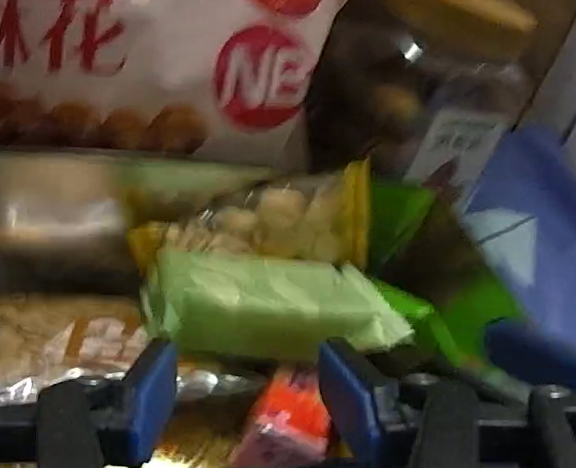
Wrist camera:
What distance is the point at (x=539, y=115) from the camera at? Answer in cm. Roughly 51.5 centimeters from the viewpoint.
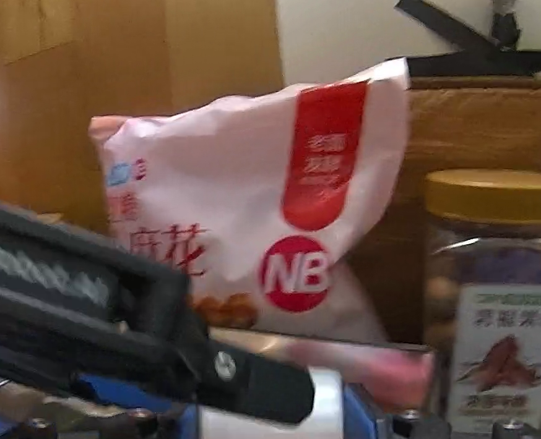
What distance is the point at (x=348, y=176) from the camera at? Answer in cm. Roughly 26.2 centimeters from the viewpoint.
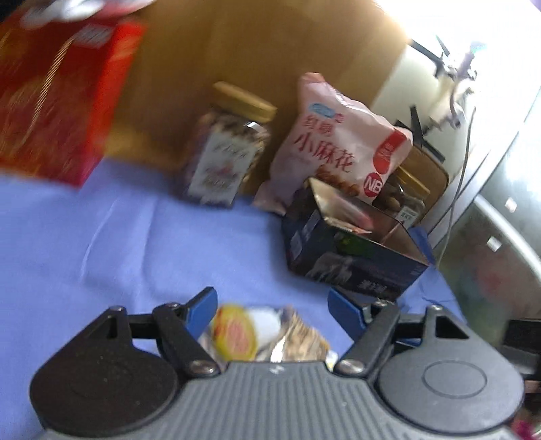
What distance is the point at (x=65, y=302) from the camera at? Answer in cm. Roughly 12.9 centimeters from the viewpoint.
